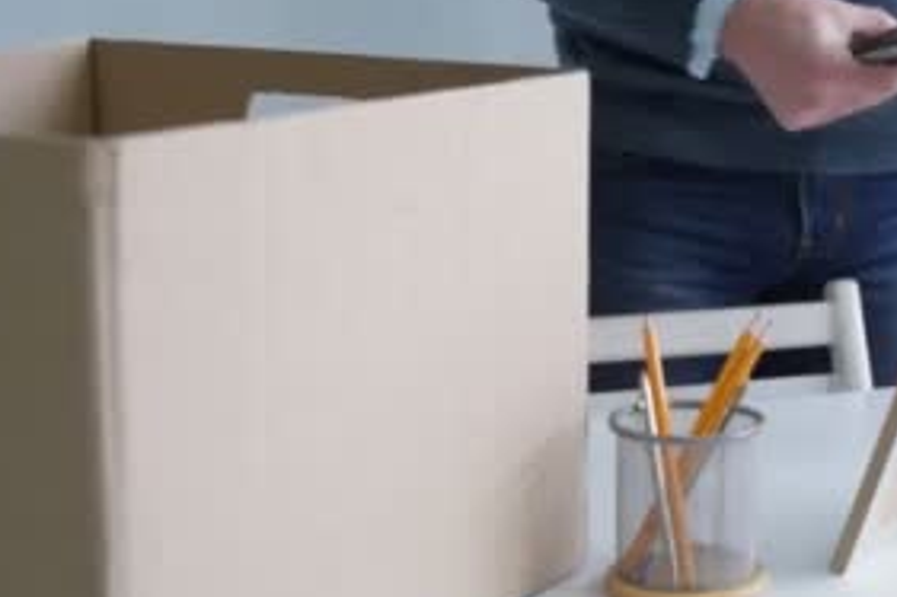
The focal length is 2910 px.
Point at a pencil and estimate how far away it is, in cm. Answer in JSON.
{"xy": [665, 451], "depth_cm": 189.0}
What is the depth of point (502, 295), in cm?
187.1
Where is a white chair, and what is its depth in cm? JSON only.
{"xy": [729, 324], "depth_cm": 249.5}
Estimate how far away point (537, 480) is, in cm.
191.4
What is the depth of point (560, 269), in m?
1.917
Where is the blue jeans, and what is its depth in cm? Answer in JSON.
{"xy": [774, 250], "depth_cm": 267.3}
